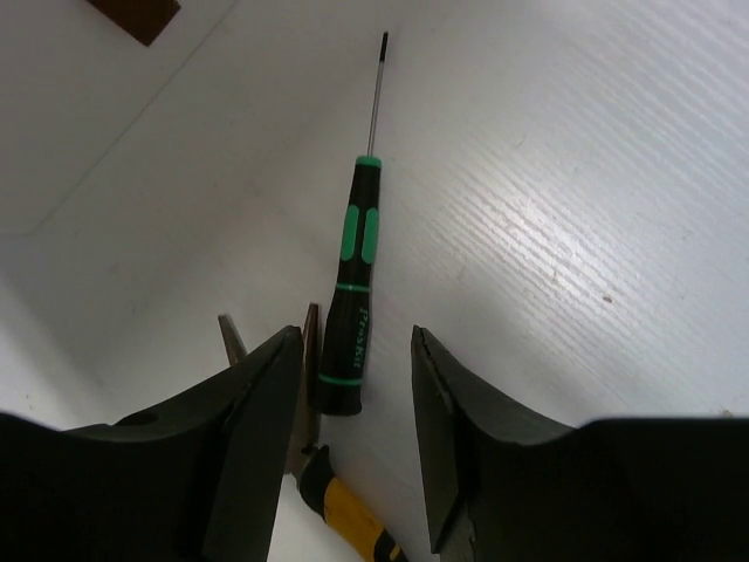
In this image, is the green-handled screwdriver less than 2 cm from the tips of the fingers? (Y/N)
N
